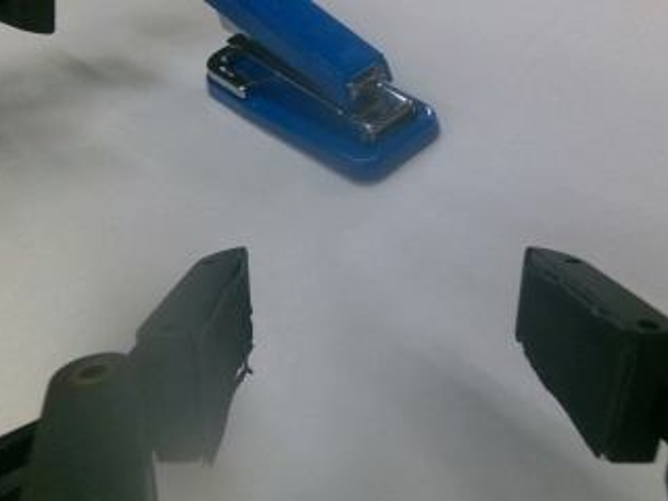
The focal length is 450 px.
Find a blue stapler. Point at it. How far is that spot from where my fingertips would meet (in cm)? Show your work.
Where the fingertips would meet: at (379, 284), depth ≈ 11.2 cm
Blue stapler: at (299, 76), depth ≈ 20.4 cm
Ahead = object depth - fingertip depth = 20.4 - 11.2 = 9.2 cm
Right of the fingertips ≈ -2.8 cm
Down from the fingertips ≈ -8.7 cm
Straight-line distance = sqrt(ahead^2 + right^2 + down^2) = sqrt(9.2^2 + (-2.8)^2 + (-8.7)^2) = 13.0 cm
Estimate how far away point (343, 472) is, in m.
0.121
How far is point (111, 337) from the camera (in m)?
0.160
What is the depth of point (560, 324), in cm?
8.3
